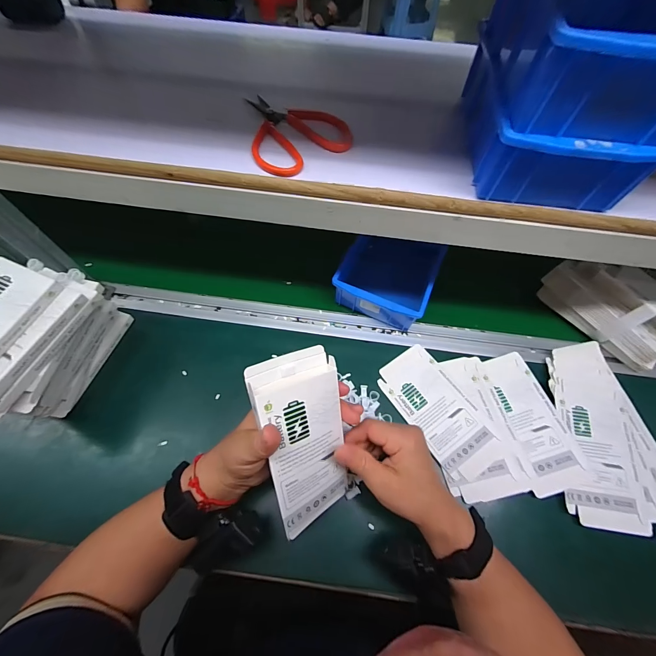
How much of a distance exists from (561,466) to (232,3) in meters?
2.856

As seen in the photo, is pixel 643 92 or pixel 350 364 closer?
pixel 643 92

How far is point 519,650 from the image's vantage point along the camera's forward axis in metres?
0.274

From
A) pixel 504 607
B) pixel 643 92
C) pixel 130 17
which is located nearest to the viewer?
pixel 643 92

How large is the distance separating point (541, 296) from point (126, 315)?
2.068 ft

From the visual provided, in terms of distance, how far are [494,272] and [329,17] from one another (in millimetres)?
2426

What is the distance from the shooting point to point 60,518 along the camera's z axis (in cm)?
36.9

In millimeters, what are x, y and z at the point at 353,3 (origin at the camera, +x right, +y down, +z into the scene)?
(160, -2013, 1982)

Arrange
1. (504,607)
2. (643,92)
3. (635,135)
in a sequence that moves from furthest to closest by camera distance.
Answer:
(504,607) > (635,135) > (643,92)

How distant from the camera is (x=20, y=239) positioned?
375mm

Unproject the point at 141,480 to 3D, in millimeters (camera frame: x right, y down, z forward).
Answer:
(-227, 186, 388)

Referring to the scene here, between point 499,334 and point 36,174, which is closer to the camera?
point 36,174

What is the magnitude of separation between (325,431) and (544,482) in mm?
294

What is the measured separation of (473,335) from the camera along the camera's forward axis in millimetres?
493

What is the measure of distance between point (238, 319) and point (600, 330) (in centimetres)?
53.1

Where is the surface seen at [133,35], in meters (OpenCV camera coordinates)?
(-0.268, -0.402, 0.438)

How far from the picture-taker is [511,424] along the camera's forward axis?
16.40 inches

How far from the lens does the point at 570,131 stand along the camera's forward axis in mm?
228

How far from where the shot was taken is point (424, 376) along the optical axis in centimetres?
44.0

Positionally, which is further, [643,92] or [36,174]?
[36,174]

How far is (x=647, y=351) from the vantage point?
431 mm

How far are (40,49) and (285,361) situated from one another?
546 millimetres

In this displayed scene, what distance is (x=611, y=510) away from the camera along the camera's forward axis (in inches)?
14.54
